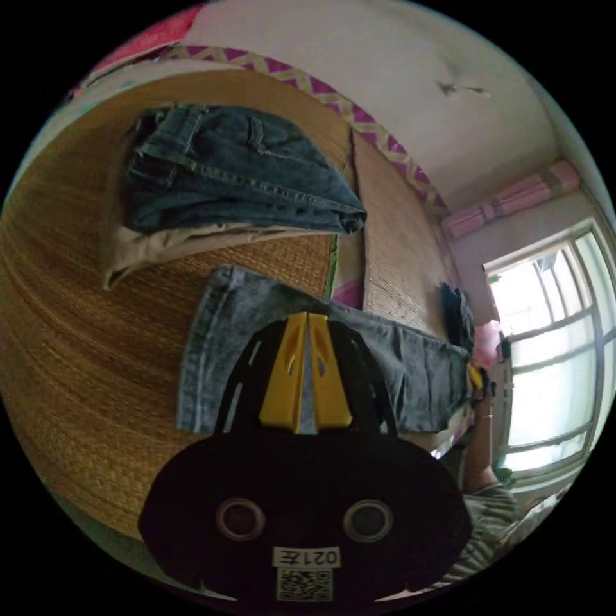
Input: Let me know the depth of the surface at 447,425. Give it in centimetres. No need to be exact.
Output: 45
Input: Find the depth of the surface at 223,218. Give it in centimetres. No need to be exact.
Output: 18
Input: depth of the surface at 194,370
Give it in centimetres. No need to be exact.
Output: 14
Input: How far does the camera sit from the surface at 380,183? Give it in centimetres. No need to be exact.
Output: 72
Input: camera to the surface at 363,265 distance pls
Give it in centimetres. No need to be exact.
Output: 41
Input: What depth does the camera see the surface at 269,174 at? Give it in centimetres. No need to be exact.
Output: 19
Input: Need depth of the surface at 251,409 from the camera. Give it in centimetres. No need to be exact.
Output: 6
